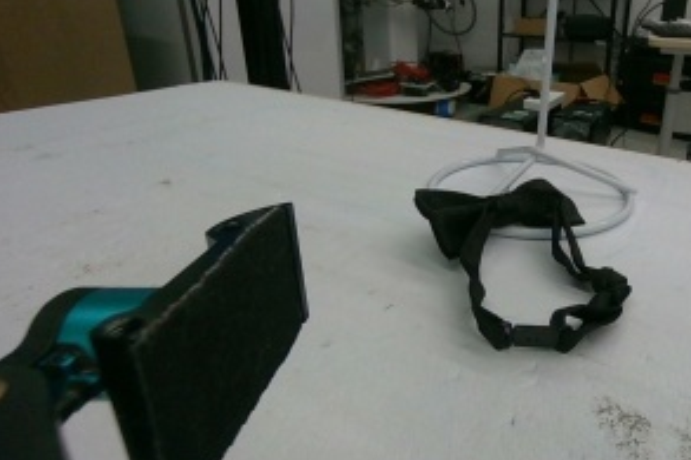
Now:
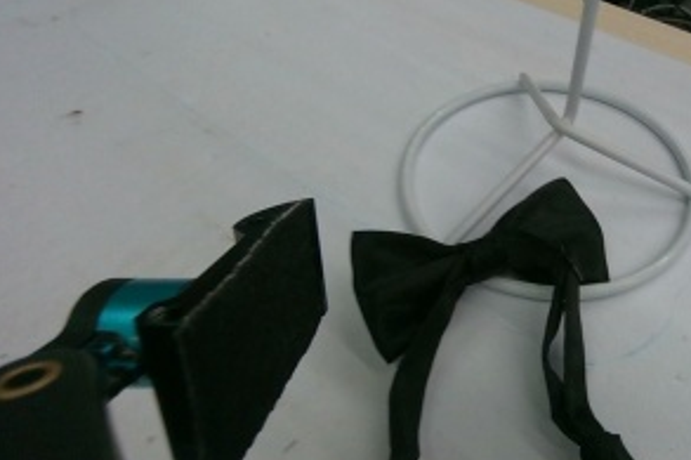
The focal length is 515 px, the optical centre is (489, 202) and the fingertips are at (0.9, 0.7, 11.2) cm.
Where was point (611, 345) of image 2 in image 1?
[594, 253]
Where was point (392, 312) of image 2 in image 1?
[450, 224]
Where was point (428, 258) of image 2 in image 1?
[468, 202]
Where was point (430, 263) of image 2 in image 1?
[471, 203]
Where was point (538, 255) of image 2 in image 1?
[539, 206]
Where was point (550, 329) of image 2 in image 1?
[553, 241]
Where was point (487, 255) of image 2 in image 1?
[505, 203]
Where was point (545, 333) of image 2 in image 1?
[551, 244]
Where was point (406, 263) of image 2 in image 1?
[454, 203]
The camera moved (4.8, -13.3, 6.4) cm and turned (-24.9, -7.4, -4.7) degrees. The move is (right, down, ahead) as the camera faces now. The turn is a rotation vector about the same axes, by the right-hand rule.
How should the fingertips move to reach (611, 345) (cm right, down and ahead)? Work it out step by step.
Same point in image 1: (594, 253)
Lens distortion: small
Without the rotation = (594, 253) rotated by (24.9, 7.4, 4.7) degrees = (679, 32)
Disparity in y = 32 - 345 = -313 px
Pixels from centre = 32 - 202 = -170 px
Depth = (focal length · move down - pixels from centre · move ahead) / disparity = (515 · (-13.3) - (-170) · 6.4) / (-313) = (-6849.5 - (-1088)) / (-313) = -5761.5 / (-313) = 18.4 cm
Right of the camera = (x - centre x) · depth / focal length = (611 - 489) · 18.4 / 515 = 4.4 cm
Down from the camera = (y - centre y) · depth / focal length = (345 - 202) · 18.4 / 515 = 5.1 cm
Offset = (right, down, depth) - fingertips = (4.4, 5.1, 18.4) - (0.9, 0.7, 11.2) = (3.5, 4.4, 7.2) cm
Between the fingers? no
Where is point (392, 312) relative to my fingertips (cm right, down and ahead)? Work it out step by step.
Same point in image 1: (450, 224)
Lens distortion: small
Without the rotation = (450, 224) rotated by (24.9, 7.4, 4.7) degrees = (525, -12)
Disparity in y = -12 - 312 = -324 px
Pixels from centre = -12 - 202 = -214 px
Depth = (focal length · move down - pixels from centre · move ahead) / disparity = (515 · (-13.3) - (-214) · 6.4) / (-324) = (-6849.5 - (-1369.6)) / (-324) = -5479.9 / (-324) = 16.9 cm
Right of the camera = (x - centre x) · depth / focal length = (392 - 489) · 16.9 / 515 = -3.2 cm
Down from the camera = (y - centre y) · depth / focal length = (312 - 202) · 16.9 / 515 = 3.6 cm
Offset = (right, down, depth) - fingertips = (-3.2, 3.6, 16.9) - (0.9, 0.7, 11.2) = (-4.1, 2.9, 5.7) cm
Between the fingers? no
